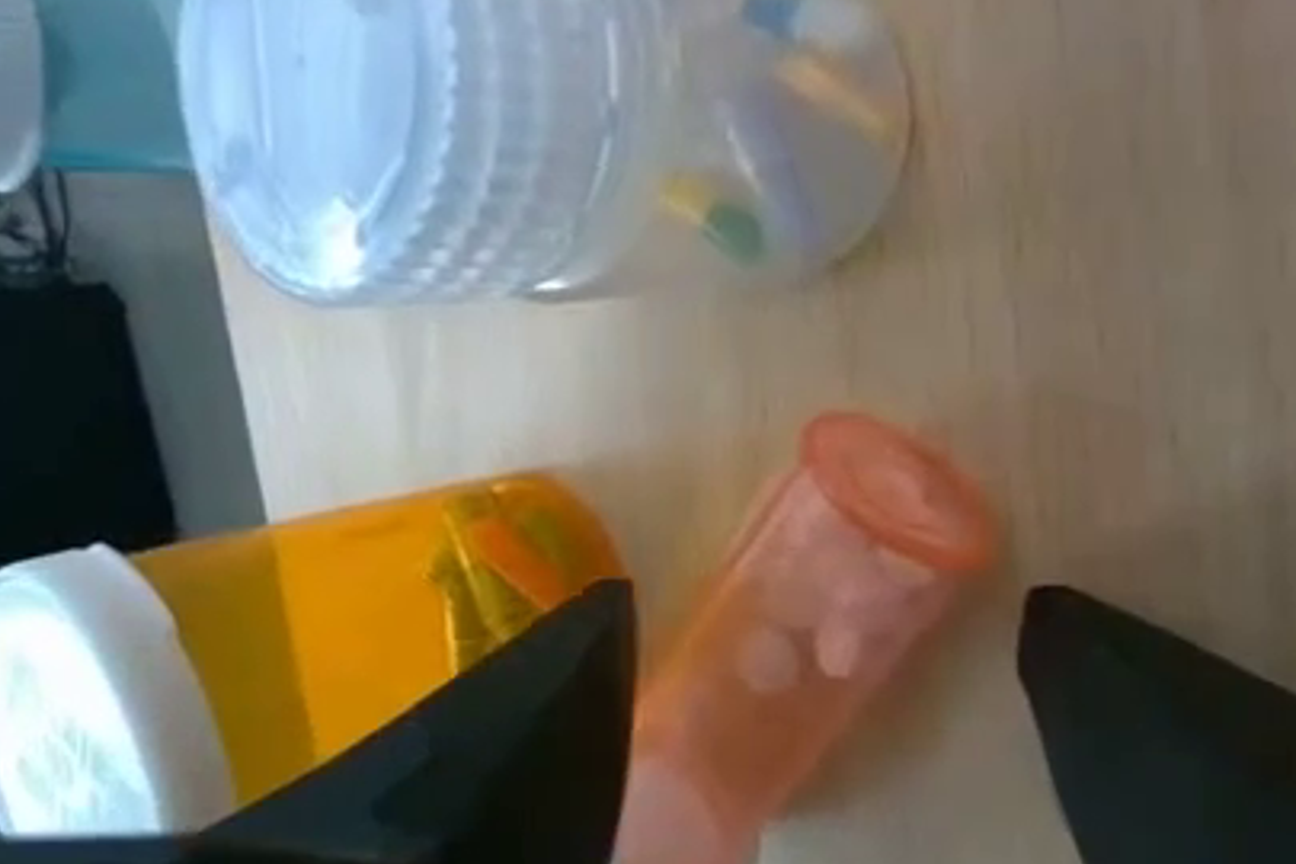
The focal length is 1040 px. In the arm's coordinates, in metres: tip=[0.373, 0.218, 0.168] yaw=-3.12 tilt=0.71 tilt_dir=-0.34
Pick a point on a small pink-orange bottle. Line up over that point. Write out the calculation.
Small pink-orange bottle: pixel (801, 644)
Going straight down, the gripper lands at: (841, 625)
Error right in the picture ≈ -0.002 m
Error up in the picture ≈ -0.002 m
Picture right, in the arm's axes = (cos(yaw), sin(yaw)) = (cos(-3.12), sin(-3.12)) = (-1.000, -0.022)
Picture up, in the arm's axes = (-sin(yaw), cos(yaw)) = (0.022, -1.000)
Move = error right * picture right + error up * picture up = -0.002 * (-1.000, -0.022) + (-0.002) * (0.022, -1.000) = (0.002, 0.002) m
New position = tip + move = (0.373, 0.218) + (0.002, 0.002) = (0.375, 0.220) m
Length of the move = sqrt(0.002^2 + 0.002^2) = 0.003 m
Lined up before the move (within 0.02 m)? 0.003 < 0.02, so yes
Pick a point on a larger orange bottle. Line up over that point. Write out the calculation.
Larger orange bottle: pixel (305, 657)
Going straight down, the gripper lands at: (841, 625)
Error right in the picture ≈ -0.048 m
Error up in the picture ≈ -0.005 m
Picture right, in the arm's axes = (cos(yaw), sin(yaw)) = (cos(-3.12), sin(-3.12)) = (-1.000, -0.022)
Picture up, in the arm's axes = (-sin(yaw), cos(yaw)) = (0.022, -1.000)
Move = error right * picture right + error up * picture up = -0.048 * (-1.000, -0.022) + (-0.005) * (0.022, -1.000) = (0.048, 0.006) m
New position = tip + move = (0.373, 0.218) + (0.048, 0.006) = (0.421, 0.224) m
Length of the move = sqrt(0.048^2 + 0.006^2) = 0.048 m
Lined up before the move (within 0.02 m)? 0.048 >= 0.02, so no
